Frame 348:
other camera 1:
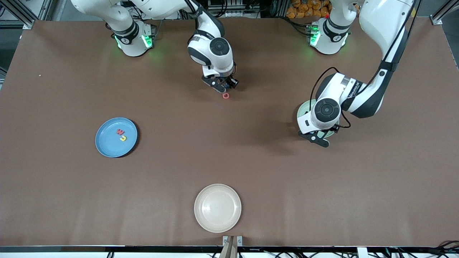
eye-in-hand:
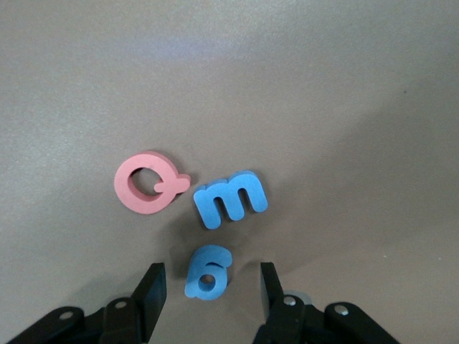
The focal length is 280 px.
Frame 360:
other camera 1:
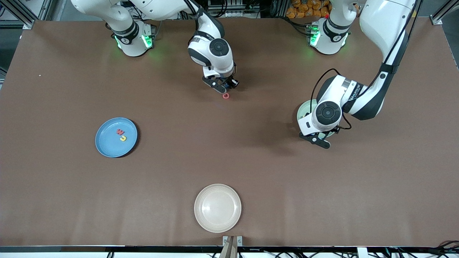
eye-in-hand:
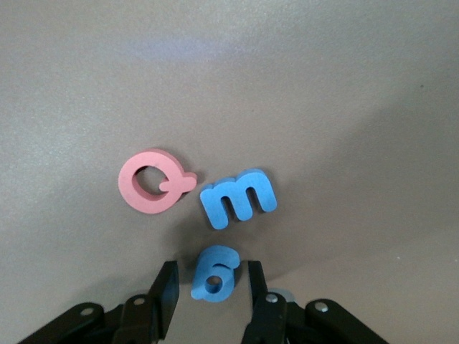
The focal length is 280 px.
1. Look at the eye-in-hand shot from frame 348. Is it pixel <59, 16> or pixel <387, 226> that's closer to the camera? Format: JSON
{"answer": "pixel <59, 16>"}
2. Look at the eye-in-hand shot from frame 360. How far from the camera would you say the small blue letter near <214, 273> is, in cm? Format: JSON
{"answer_cm": 16}
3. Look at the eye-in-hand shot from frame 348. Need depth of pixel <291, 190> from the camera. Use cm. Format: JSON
{"answer_cm": 16}
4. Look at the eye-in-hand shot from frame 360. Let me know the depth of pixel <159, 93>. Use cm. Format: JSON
{"answer_cm": 14}
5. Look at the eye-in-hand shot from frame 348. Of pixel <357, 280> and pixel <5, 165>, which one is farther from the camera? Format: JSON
{"answer": "pixel <357, 280>"}
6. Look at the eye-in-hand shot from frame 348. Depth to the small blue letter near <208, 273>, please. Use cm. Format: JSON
{"answer_cm": 16}
